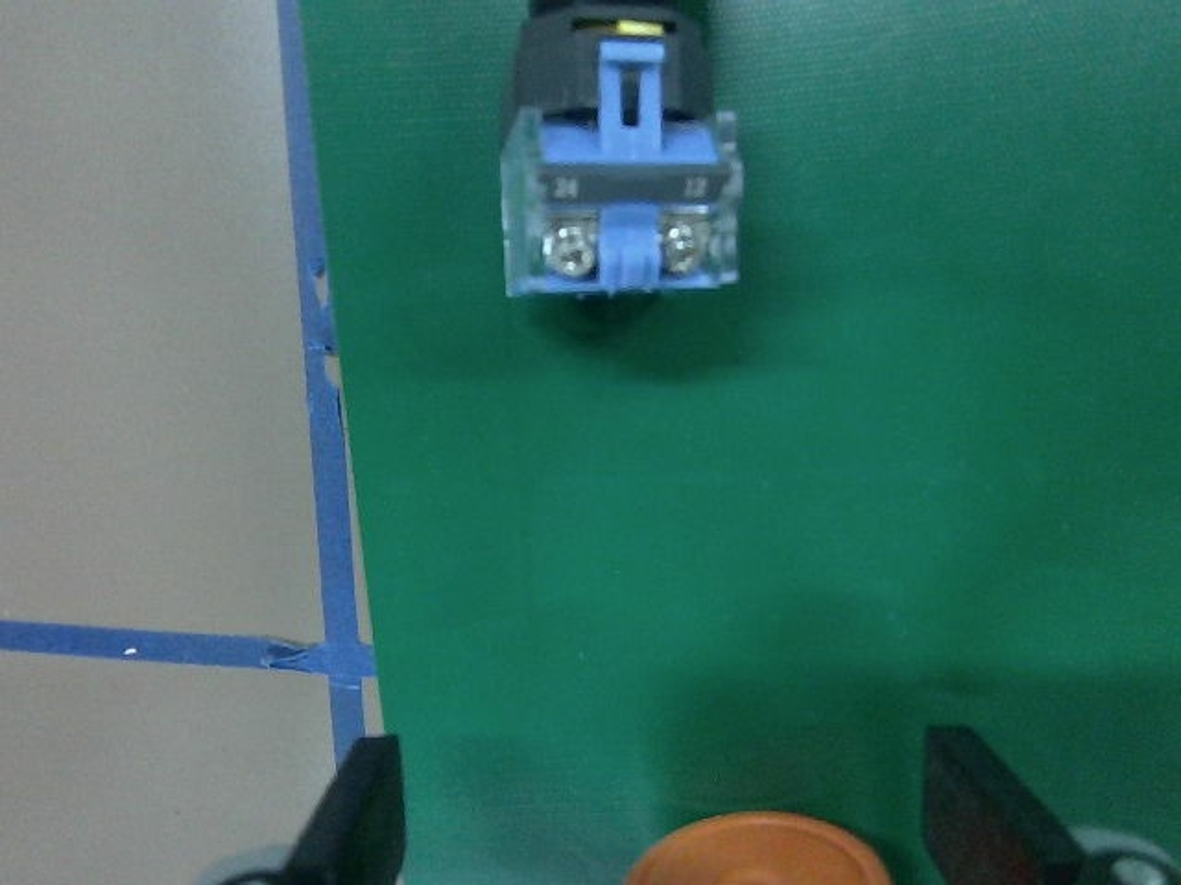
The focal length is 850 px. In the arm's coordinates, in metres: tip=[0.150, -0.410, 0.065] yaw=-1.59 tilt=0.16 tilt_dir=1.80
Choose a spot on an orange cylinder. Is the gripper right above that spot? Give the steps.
Orange cylinder: at (746, 852)
Where the gripper would land: (661, 745)
Offset right in the picture ≈ 0.016 m
Offset up in the picture ≈ -0.020 m
Picture right, in the arm's axes = (cos(yaw), sin(yaw)) = (cos(-1.59), sin(-1.59)) = (-0.019, -1.000)
Picture up, in the arm's axes = (-sin(yaw), cos(yaw)) = (1.000, -0.019)
Move = offset right × picture right + offset up × picture up = 0.016 × (-0.019, -1.000) + (-0.020) × (1.000, -0.019) = (-0.020, -0.016) m
Target = tip + move = (0.150, -0.410) + (-0.020, -0.016) = (0.130, -0.426) m
Length of the move = √((-0.020)² + (-0.016)²) = 0.026 m
Lined up (within 0.02 m)? 0.026 ≥ 0.02, so no
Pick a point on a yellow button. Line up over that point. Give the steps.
Yellow button: at (620, 177)
Where the gripper would land: (661, 745)
Offset right in the picture ≈ -0.003 m
Offset up in the picture ≈ 0.103 m
Picture right, in the arm's axes = (cos(yaw), sin(yaw)) = (cos(-1.59), sin(-1.59)) = (-0.019, -1.000)
Picture up, in the arm's axes = (-sin(yaw), cos(yaw)) = (1.000, -0.019)
Move = offset right × picture right + offset up × picture up = -0.003 × (-0.019, -1.000) + 0.103 × (1.000, -0.019) = (0.103, 0.001) m
Target = tip + move = (0.150, -0.410) + (0.103, 0.001) = (0.253, -0.409) m
Length of the move = √(0.103² + 0.001²) = 0.103 m
Lined up already (within 0.02 m)? 0.103 ≥ 0.02, so no
